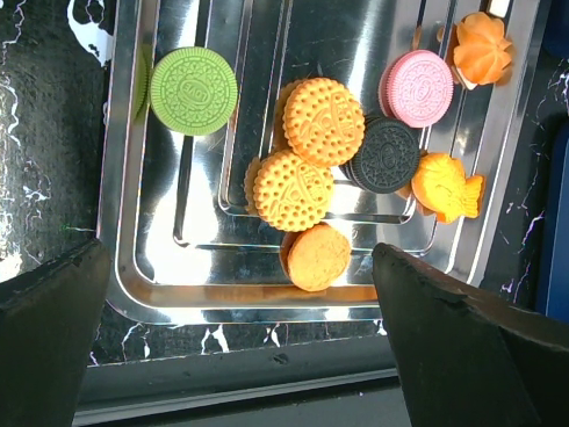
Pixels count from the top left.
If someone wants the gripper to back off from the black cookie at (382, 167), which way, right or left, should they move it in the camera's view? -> left
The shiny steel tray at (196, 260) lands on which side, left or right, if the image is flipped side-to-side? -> right
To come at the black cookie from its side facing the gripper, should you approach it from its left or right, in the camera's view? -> left
